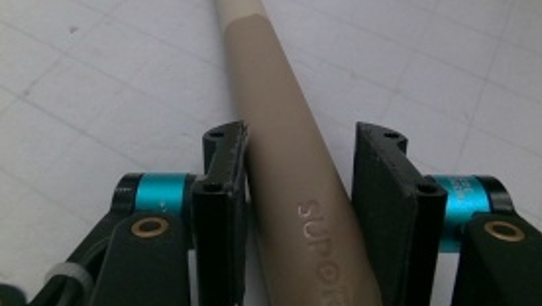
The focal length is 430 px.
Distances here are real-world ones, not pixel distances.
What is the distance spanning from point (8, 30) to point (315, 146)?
0.359ft

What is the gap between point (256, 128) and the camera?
0.318 feet

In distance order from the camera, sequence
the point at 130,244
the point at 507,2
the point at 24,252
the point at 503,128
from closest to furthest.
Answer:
the point at 130,244 < the point at 24,252 < the point at 503,128 < the point at 507,2

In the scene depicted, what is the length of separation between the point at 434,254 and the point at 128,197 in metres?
0.053

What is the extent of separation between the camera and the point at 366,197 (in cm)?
8.6

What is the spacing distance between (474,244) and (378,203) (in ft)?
0.061

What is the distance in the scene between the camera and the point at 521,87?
0.137 m

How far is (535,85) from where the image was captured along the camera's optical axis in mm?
137

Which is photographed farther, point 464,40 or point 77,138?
point 464,40

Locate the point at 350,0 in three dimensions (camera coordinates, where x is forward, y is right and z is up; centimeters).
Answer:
(15.0, 2.8, 5.4)

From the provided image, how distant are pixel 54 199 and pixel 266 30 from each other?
0.076m

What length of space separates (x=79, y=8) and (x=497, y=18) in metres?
0.145

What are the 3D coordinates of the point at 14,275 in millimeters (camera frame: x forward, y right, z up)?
(98, -60, -29)

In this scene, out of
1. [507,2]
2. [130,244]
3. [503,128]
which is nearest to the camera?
[130,244]

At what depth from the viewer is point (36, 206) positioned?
107mm

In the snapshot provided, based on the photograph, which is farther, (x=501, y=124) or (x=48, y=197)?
(x=501, y=124)

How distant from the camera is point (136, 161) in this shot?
0.115 metres

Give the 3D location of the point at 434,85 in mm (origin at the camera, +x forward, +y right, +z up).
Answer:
(135, 51, 21)

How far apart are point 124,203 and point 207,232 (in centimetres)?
1.7

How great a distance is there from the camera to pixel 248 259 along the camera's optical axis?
0.092 meters

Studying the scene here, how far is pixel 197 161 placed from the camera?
0.116 meters

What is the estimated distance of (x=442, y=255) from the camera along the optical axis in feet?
0.318

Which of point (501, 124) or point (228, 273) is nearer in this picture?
point (228, 273)
